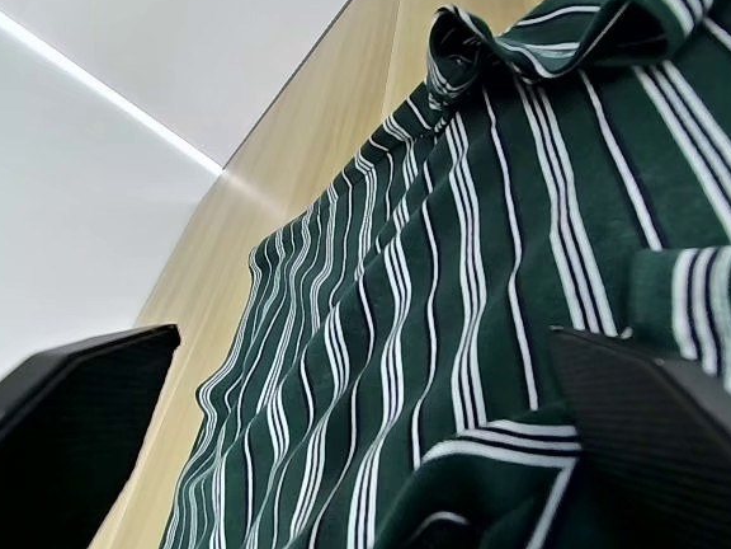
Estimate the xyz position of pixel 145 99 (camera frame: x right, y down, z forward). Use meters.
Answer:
(-0.465, -0.367, 0.820)

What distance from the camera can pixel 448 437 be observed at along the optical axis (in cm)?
11.0

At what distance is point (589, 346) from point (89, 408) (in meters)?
0.09

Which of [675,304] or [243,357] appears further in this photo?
[243,357]

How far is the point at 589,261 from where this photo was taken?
0.367 ft

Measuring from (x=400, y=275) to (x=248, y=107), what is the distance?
77.8 centimetres

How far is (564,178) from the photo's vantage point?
0.14 m

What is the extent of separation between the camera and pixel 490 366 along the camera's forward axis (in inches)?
4.45

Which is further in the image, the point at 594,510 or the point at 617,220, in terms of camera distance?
the point at 617,220

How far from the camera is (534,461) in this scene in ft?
0.27

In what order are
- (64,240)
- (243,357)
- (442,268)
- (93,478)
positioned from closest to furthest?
(93,478) < (442,268) < (243,357) < (64,240)

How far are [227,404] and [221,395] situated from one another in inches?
0.66

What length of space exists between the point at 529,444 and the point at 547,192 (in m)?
0.09

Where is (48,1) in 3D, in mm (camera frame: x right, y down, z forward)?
(-569, -489, 689)

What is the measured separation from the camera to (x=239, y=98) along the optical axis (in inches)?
31.75

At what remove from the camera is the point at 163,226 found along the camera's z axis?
814 millimetres

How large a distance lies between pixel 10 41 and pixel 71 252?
1.387ft

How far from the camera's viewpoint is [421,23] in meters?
0.35

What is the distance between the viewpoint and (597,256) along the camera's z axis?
11.1 centimetres

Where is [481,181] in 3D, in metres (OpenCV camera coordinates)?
(0.049, -0.039, 0.165)

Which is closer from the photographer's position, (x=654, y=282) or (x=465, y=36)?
(x=654, y=282)

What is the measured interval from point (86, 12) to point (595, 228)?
37.02 inches

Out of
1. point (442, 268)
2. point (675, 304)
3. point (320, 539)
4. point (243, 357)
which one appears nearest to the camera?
point (675, 304)
